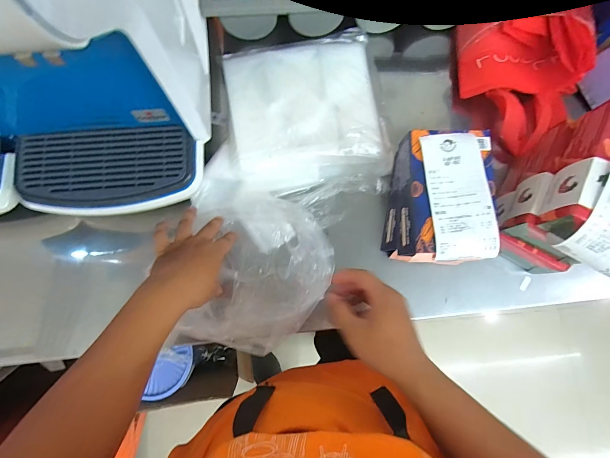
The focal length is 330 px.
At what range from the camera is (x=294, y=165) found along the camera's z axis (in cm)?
54.1

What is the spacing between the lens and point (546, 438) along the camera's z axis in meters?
1.38

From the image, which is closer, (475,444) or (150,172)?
(475,444)

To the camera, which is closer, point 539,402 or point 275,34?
point 275,34

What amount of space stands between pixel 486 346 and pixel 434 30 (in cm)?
146.3

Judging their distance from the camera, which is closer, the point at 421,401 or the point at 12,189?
the point at 421,401

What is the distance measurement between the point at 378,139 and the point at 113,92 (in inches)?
19.21

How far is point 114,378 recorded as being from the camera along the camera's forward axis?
31.3 centimetres

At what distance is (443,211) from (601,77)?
0.44 meters

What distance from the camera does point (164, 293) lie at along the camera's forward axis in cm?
35.9

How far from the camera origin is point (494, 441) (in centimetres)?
32.6

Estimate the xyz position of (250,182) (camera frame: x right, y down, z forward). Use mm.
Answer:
(-90, -77, 539)

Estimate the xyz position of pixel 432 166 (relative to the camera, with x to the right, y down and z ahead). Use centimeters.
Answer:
(17.5, -8.7, 44.9)

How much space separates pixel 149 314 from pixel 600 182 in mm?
522

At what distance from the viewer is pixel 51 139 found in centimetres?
47.9

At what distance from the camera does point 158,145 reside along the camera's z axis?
477mm

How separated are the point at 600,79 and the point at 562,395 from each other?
1.37 m

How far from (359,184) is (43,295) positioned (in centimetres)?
138.6

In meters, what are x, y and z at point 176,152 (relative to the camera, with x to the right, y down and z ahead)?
(-0.189, -0.112, 0.477)

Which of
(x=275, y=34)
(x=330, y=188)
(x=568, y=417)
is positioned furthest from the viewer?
(x=568, y=417)

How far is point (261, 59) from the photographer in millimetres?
581

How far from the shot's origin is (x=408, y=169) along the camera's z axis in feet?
1.55

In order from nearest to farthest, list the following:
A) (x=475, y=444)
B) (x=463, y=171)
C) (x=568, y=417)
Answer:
(x=475, y=444) < (x=463, y=171) < (x=568, y=417)
